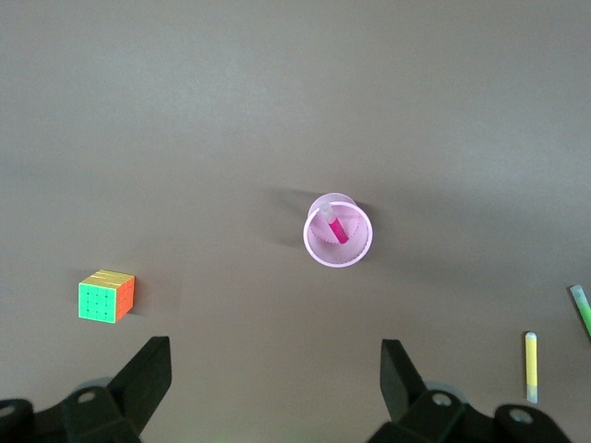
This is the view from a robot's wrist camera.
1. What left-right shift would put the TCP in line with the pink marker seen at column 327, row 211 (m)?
right: 0.046 m
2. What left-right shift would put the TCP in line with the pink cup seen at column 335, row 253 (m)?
right: 0.064 m
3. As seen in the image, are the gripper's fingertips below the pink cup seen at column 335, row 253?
yes
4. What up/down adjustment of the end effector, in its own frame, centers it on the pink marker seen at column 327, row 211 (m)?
up: 0.054 m
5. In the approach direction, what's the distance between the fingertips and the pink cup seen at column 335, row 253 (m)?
around 0.360 m
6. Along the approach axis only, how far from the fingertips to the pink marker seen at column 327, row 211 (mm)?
around 289 mm
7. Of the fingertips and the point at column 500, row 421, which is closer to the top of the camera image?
the fingertips
